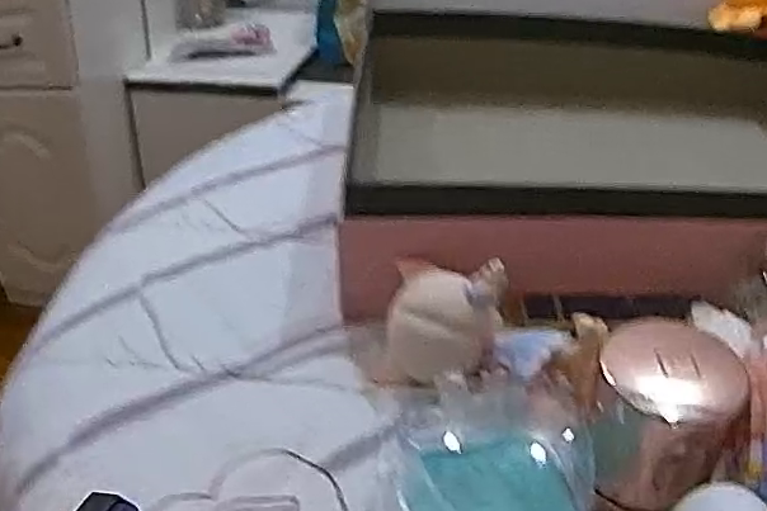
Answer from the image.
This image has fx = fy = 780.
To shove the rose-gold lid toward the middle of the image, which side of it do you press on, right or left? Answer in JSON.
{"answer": "right"}
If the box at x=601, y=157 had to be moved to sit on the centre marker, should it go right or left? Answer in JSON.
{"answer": "left"}
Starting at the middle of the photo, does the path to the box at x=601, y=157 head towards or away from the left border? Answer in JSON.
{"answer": "away from"}
